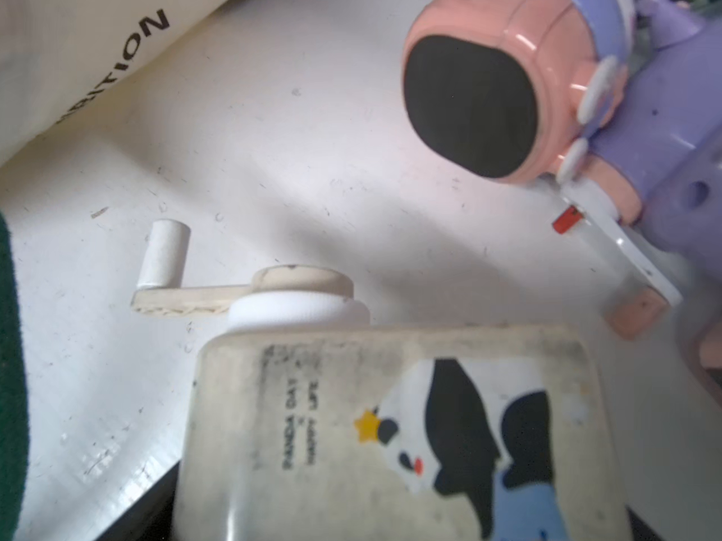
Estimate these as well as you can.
Would `dist(the cream panda-printed sharpener @ (397, 453)) > dist(the pink-and-lilac astronaut-shaped sharpener @ (689, 150))` evaluate to true, with dist measured from the camera?

No

If the cream panda-printed sharpener @ (397, 453) were perfectly sharp in this shot, would any blur on the pink-and-lilac astronaut-shaped sharpener @ (689, 150) come from it being in front of the focus or behind the focus?

Behind the focus

An instruction says 'move ___ from the pink-and-lilac astronaut-shaped sharpener @ (689, 150) to reach the cream panda-printed sharpener @ (397, 453)' in the camera's view. Which word would make it wrong, right or left?

Right

If the pink-and-lilac astronaut-shaped sharpener @ (689, 150) were turned to face the cream panda-printed sharpener @ (397, 453), would it be facing to the right or left in the photo?

Left

